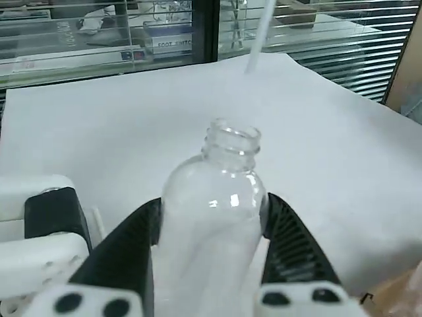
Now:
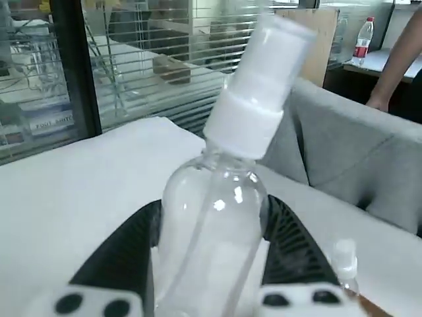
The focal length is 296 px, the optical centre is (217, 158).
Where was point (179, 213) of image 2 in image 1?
moved
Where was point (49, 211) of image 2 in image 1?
[161, 117]
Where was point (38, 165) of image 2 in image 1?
[155, 79]
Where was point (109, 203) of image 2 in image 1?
[217, 121]
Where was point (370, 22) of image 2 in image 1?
out of view
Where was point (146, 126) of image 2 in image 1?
[261, 62]
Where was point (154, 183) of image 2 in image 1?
[264, 113]
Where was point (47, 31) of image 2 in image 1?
out of view
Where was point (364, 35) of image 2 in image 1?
out of view
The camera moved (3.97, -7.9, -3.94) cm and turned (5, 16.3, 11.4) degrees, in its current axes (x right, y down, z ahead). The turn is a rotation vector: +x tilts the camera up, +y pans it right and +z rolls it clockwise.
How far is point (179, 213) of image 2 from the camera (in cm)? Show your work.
Same point in image 1: it moved, so can't triangulate
Depth by eye ≈ 11.8 cm
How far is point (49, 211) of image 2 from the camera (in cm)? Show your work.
Same point in image 1: (161, 117)
Lens distortion: small
With the camera's turn undone = (161, 117) rotated by (-5, -16.3, -11.4) degrees = (62, 162)
Shift in y = 162 − 211 = -49 px
Pixels from centre = 162 − 158 = 4 px
Depth = (focal length × move down − pixels from centre × move ahead) / shift = (296 × (-7.9) − 4 × (-3.94)) / (-49) = (-2338.4 − (-15.76)) / (-49) = -2322.64 / (-49) = 47.4 cm
